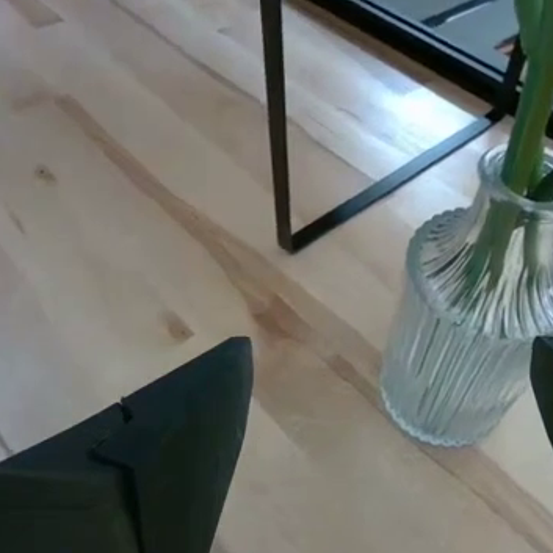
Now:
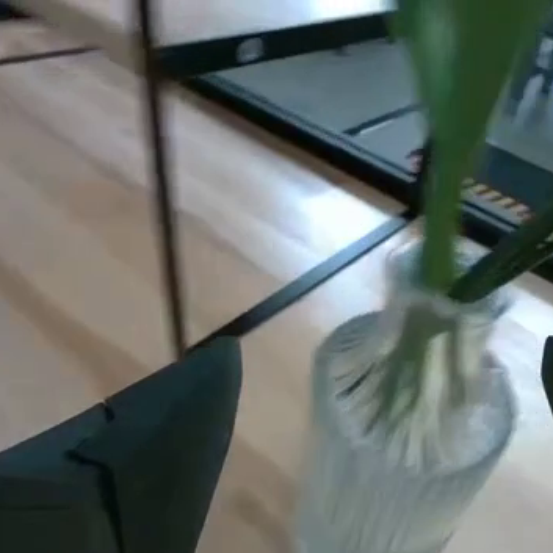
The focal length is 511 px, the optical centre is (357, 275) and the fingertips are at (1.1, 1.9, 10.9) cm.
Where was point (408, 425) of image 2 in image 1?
[488, 301]
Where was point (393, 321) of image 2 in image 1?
[479, 215]
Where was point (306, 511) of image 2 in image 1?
[393, 368]
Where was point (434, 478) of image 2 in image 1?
[507, 346]
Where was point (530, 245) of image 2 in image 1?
out of view
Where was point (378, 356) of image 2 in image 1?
[465, 244]
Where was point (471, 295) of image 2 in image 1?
[550, 195]
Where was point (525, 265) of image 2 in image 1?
out of view
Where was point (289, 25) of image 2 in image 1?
out of view
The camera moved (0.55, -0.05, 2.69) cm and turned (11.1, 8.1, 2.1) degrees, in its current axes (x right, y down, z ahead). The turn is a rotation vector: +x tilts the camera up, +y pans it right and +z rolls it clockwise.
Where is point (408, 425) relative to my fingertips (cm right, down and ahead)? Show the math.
Same point in image 1: (488, 301)
Lens distortion: small
Without the rotation = (488, 301) rotated by (-11.1, -8.1, -2.1) degrees = (418, 397)
Parallax in y = 397 - 425 = -28 px
Pixels from centre = 397 - 275 = 122 px
Depth = (focal length * move down - pixels from centre * move ahead) / parallax = (511 * (-0.05) - 122 * 2.69) / (-28) = (-25.55 - 328.18) / (-28) = -353.73 / (-28) = 12.6 cm
Right of the camera = (x - centre x) * depth / focal length = (408 - 357) * 12.6 / 511 = 1.3 cm
Down from the camera = (y - centre y) * depth / focal length = (425 - 275) * 12.6 / 511 = 3.7 cm
Offset = (right, down, depth) - fingertips = (1.3, 3.7, 12.6) - (1.1, 1.9, 10.9) = (0.2, 1.8, 1.7) cm
If I closed now, would that point be between the fingertips? no
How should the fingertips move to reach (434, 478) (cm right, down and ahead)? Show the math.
Same point in image 1: (507, 346)
Lens distortion: small
Without the rotation = (507, 346) rotated by (-11.1, -8.1, -2.1) degrees = (440, 443)
Parallax in y = 443 - 478 = -35 px
Pixels from centre = 443 - 275 = 168 px
Depth = (focal length * move down - pixels from centre * move ahead) / parallax = (511 * (-0.05) - 168 * 2.69) / (-35) = (-25.55 - 451.92) / (-35) = -477.47 / (-35) = 13.6 cm
Right of the camera = (x - centre x) * depth / focal length = (434 - 357) * 13.6 / 511 = 2.0 cm
Down from the camera = (y - centre y) * depth / focal length = (478 - 275) * 13.6 / 511 = 5.4 cm
Offset = (right, down, depth) - fingertips = (2.0, 5.4, 13.6) - (1.1, 1.9, 10.9) = (0.9, 3.5, 2.7) cm
If I closed now, would that point be between the fingertips? no
